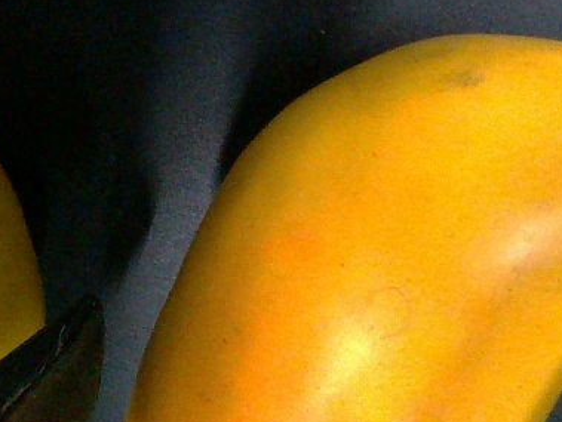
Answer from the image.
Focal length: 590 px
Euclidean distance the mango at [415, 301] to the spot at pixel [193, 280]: 3.3 centimeters
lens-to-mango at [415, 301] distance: 6.8 centimeters
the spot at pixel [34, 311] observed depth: 11.2 centimeters
